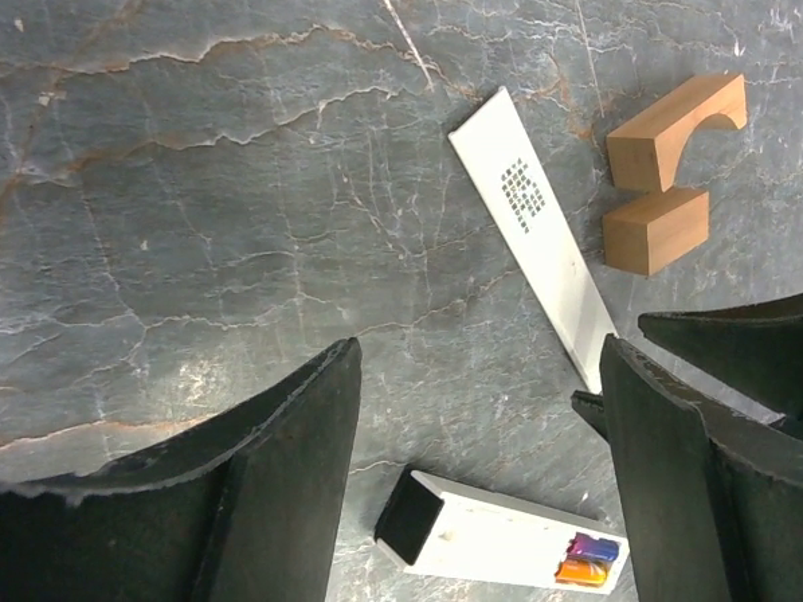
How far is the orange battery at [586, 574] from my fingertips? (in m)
0.179

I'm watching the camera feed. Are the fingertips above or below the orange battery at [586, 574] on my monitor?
above

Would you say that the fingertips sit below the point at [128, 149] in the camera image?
yes

